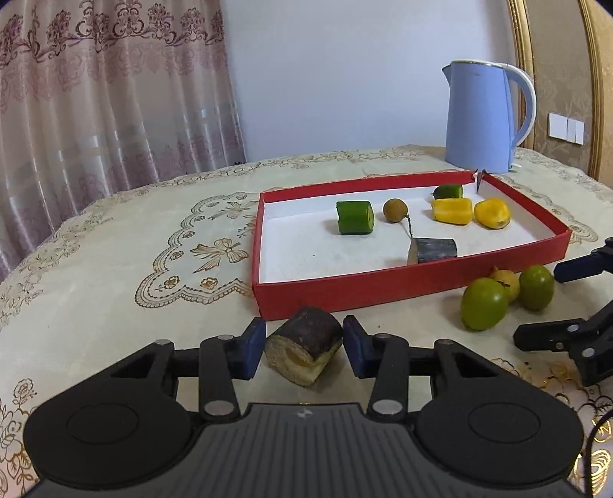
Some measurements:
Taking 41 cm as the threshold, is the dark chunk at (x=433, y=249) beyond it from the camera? no
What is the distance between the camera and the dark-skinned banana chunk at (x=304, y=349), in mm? about 128 mm
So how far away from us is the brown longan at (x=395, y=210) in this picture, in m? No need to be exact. about 0.30 m
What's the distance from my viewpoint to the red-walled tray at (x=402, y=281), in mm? about 191 mm
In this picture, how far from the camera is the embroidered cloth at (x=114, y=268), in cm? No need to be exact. about 30 cm
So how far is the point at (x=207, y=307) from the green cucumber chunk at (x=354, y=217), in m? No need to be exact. about 0.16 m
